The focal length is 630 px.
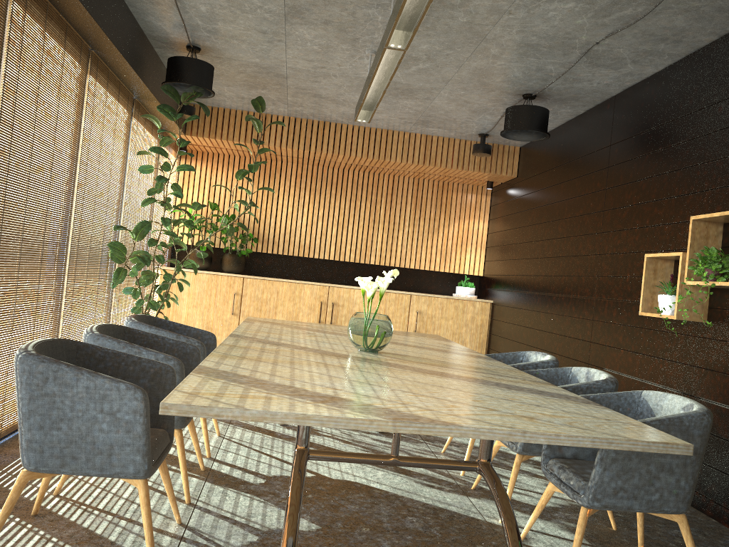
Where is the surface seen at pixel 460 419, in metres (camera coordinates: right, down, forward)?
(0.34, 0.51, 2.21)

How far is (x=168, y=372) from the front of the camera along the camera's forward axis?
3.33 meters

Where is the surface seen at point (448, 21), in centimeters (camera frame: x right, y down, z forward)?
(67, -200, 503)

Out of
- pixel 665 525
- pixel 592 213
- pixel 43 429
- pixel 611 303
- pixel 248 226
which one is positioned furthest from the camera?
pixel 248 226

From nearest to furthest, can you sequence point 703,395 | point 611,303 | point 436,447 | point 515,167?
point 703,395
point 436,447
point 611,303
point 515,167

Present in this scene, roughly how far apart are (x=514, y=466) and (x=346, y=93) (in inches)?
190

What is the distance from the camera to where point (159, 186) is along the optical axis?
698 cm

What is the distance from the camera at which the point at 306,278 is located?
32.7 ft

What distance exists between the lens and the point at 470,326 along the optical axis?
9.46 meters

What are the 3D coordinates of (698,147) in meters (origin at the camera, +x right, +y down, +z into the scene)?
(2.60, -0.98, 4.92)

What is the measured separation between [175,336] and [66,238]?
61.0 inches

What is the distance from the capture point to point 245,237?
9.34 meters

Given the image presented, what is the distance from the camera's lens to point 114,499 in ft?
11.7

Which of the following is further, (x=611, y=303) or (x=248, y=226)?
(x=248, y=226)

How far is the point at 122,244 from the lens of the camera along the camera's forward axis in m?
6.30

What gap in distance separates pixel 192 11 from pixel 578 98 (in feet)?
12.8

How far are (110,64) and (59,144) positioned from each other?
955 millimetres

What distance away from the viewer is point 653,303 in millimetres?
5049

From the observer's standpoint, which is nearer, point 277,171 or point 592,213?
point 592,213

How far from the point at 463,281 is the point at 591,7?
18.7 feet

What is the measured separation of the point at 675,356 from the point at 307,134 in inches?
218

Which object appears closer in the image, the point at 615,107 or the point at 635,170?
the point at 635,170

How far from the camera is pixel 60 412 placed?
8.81 feet
